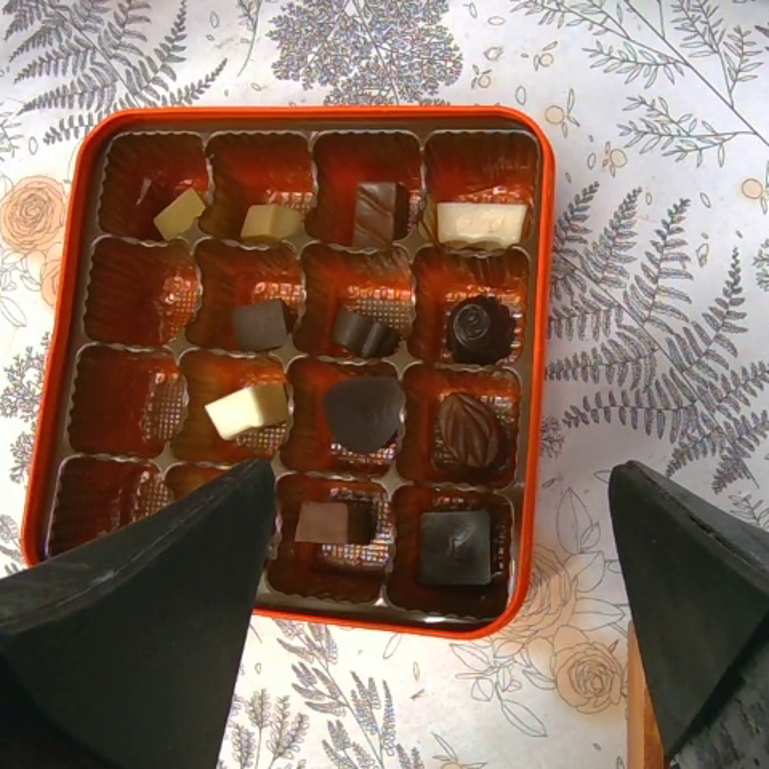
Question: If the ridged round chocolate at pixel (468,423) tows the cream-white rectangular chocolate at pixel (250,409) behind it, which way is the pair heading in the image, right or left?
Answer: right

Question: For a close-range photo scan at the same distance, which of the glossy orange box at pixel (146,361) or the ridged round chocolate at pixel (468,423) would take more shots to cover completely?
Answer: the glossy orange box

Question: Suppose someone exchanges the positions of the cream-white rectangular chocolate at pixel (250,409) and the ridged round chocolate at pixel (468,423); where would the ridged round chocolate at pixel (468,423) sit relative to the cream-white rectangular chocolate at pixel (250,409) in the photo, left or right?
Answer: left

Question: If the hand sits mid-frame, which side of it, right or left, has less room to spare because of the glossy orange box at pixel (146,361)?
Answer: left

